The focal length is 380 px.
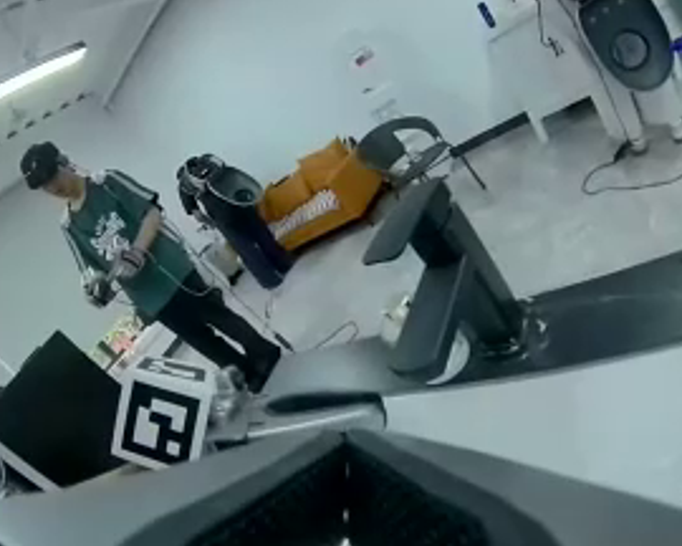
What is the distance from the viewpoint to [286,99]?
2989 mm

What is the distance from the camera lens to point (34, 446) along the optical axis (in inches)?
29.70

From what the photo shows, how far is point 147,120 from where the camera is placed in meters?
3.620

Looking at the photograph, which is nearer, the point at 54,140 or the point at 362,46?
the point at 362,46

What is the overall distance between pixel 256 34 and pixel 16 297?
328.7 centimetres

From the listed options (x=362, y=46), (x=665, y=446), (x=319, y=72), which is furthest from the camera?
(x=319, y=72)

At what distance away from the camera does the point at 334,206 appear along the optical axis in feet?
9.525

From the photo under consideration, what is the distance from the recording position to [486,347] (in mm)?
345

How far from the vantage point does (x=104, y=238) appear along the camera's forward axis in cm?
144.2

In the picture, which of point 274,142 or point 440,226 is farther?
point 274,142

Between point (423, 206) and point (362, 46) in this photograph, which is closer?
point (423, 206)

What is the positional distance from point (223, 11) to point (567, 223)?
2.950 metres

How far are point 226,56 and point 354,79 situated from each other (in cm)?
126.2

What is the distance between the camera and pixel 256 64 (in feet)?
9.406

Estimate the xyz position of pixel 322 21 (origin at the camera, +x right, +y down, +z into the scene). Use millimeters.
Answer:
(-146, -1841, 2482)

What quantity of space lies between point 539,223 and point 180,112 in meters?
3.362

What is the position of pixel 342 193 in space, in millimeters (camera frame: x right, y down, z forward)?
(8, -595, 2821)

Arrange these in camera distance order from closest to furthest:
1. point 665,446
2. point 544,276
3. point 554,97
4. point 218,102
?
point 665,446, point 544,276, point 554,97, point 218,102

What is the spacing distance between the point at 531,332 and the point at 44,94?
169.51 inches

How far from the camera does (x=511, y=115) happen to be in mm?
2471

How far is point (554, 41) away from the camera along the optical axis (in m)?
1.701

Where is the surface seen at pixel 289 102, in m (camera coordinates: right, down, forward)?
(-0.437, -1.418, 2.998)

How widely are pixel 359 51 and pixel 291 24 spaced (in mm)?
661
